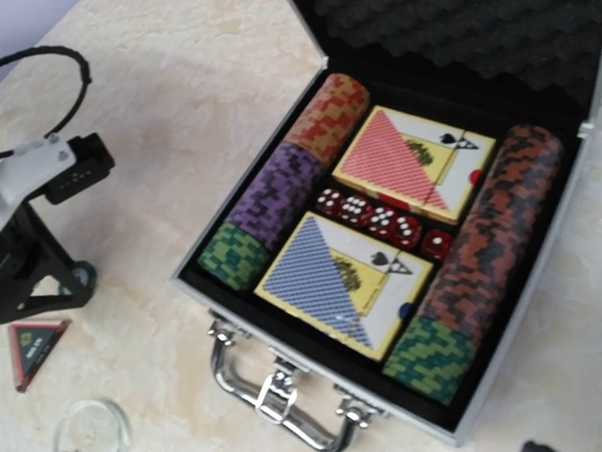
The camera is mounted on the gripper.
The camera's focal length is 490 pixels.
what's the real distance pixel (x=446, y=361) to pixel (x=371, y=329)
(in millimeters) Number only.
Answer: 50
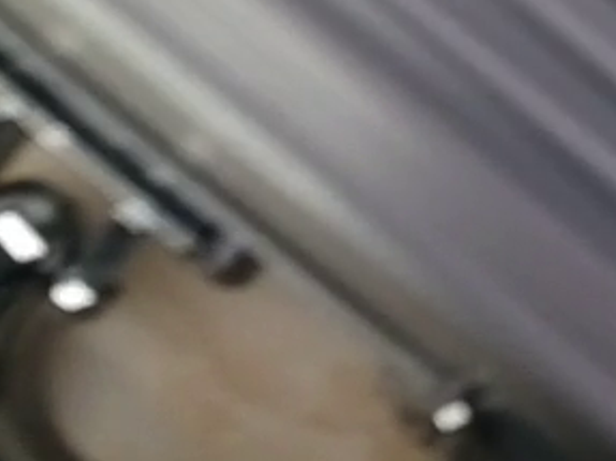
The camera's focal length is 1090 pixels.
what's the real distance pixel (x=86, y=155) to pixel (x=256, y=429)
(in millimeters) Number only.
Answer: 41
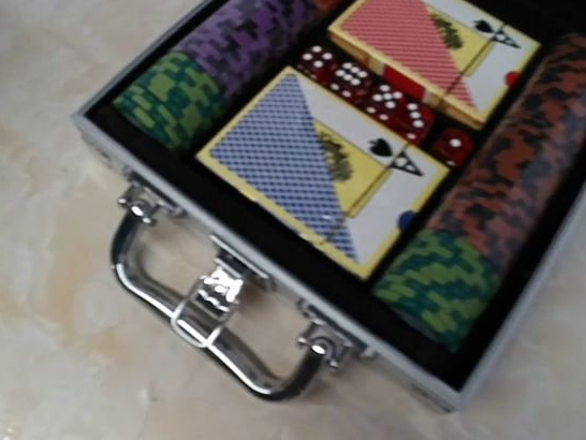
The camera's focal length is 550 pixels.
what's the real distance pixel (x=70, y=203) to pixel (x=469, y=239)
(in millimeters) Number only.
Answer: 181
